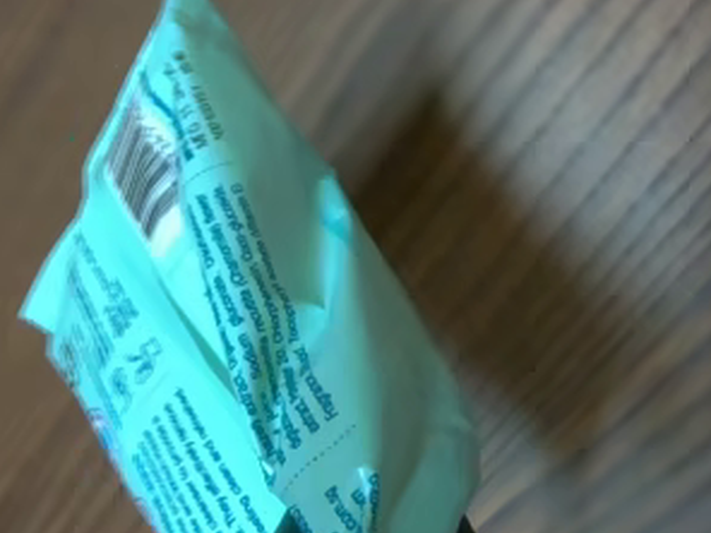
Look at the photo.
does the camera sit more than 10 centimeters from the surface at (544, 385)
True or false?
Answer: true
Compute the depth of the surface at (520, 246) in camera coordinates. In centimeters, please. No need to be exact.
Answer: Depth: 21 centimeters.
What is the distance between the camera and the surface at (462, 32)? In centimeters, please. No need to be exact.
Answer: It's roughly 21 centimeters from the lens.
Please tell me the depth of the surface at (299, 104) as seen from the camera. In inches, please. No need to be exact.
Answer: Depth: 9 inches.
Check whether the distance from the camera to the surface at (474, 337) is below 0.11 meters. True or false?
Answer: false
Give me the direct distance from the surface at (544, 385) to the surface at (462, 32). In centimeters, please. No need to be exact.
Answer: Roughly 10 centimeters in a straight line.
